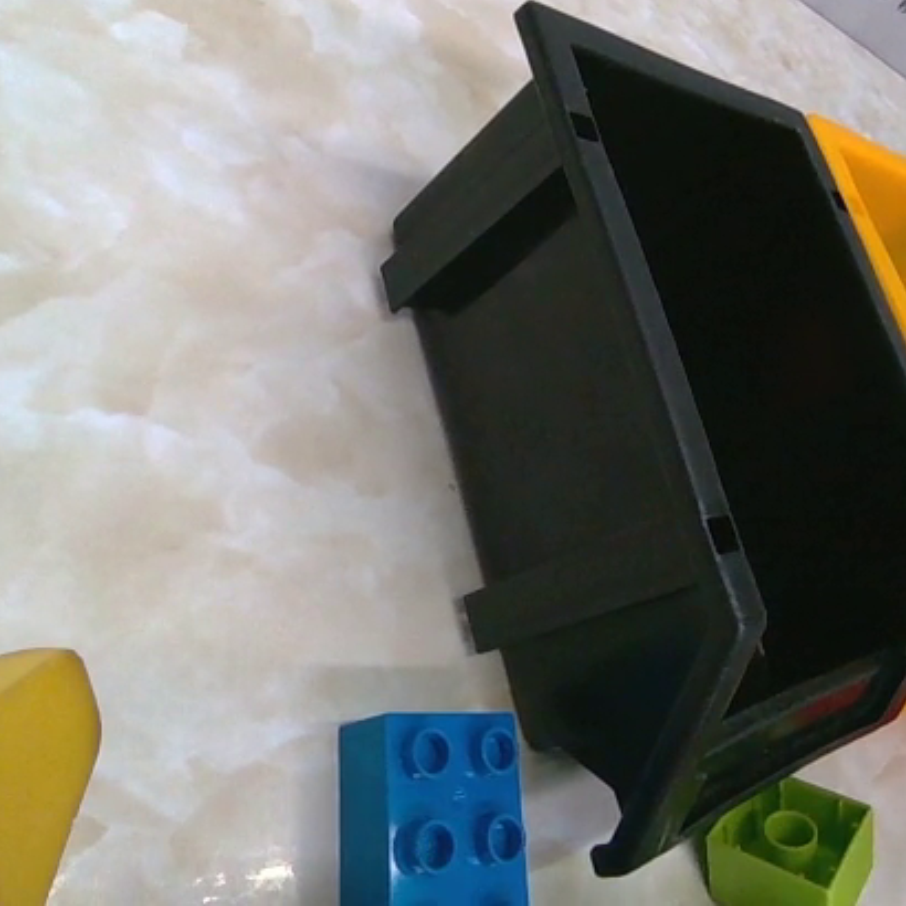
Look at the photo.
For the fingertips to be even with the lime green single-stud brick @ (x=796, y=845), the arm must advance 0.075 m.
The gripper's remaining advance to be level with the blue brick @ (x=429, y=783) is 0.046 m.
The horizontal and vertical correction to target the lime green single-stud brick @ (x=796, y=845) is 0.068 m right and 0.128 m down.
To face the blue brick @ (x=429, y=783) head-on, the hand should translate 0.018 m left and 0.069 m down.
